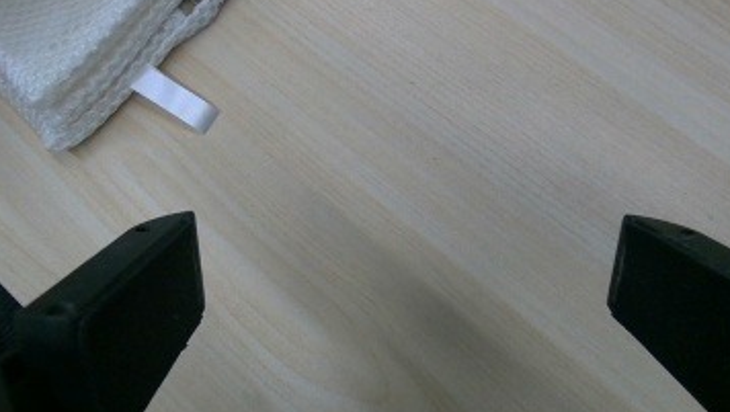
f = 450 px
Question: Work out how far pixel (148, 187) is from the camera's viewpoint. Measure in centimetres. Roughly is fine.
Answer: It's roughly 16 cm from the lens.

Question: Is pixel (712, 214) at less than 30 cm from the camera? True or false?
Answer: true

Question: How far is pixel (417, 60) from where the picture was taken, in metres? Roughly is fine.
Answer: Around 0.15 m.

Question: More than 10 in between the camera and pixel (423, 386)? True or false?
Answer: false

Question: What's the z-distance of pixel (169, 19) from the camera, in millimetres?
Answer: 158 mm from the camera.

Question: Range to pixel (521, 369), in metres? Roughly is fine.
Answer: Somewhere near 0.14 m.

